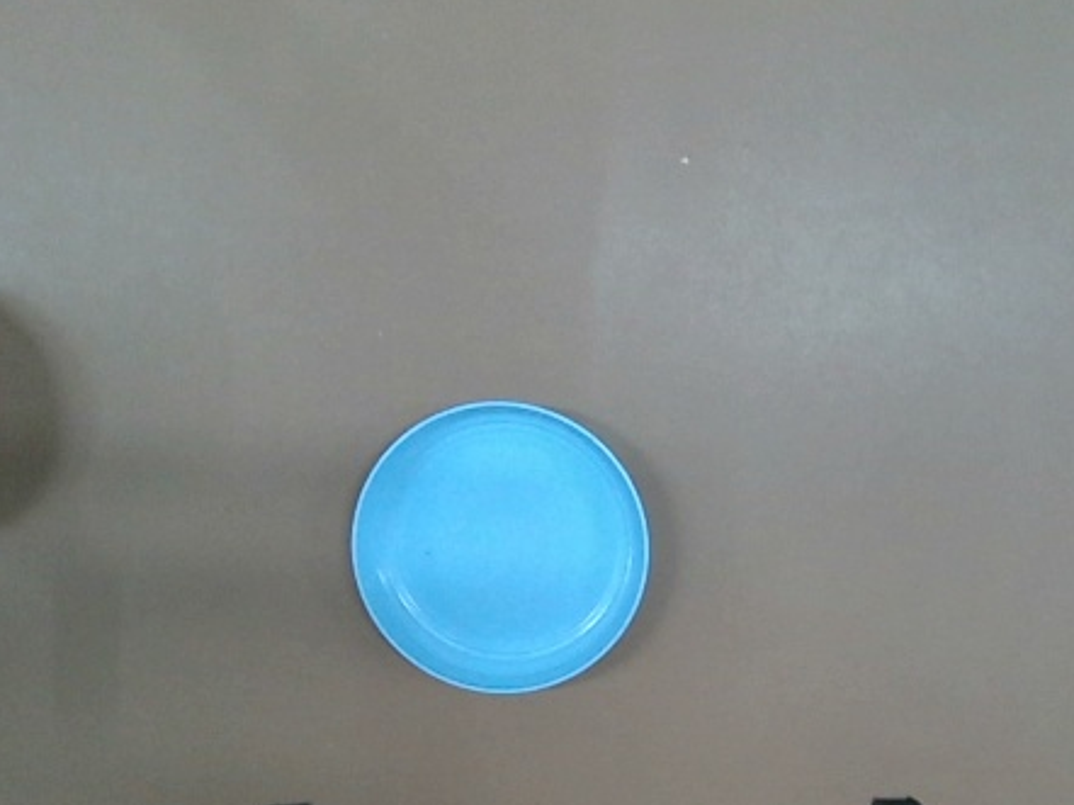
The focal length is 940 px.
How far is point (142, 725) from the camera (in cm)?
66.6
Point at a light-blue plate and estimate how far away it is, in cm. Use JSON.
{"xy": [501, 543], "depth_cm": 64.1}
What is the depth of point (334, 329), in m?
0.629
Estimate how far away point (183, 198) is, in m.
0.619
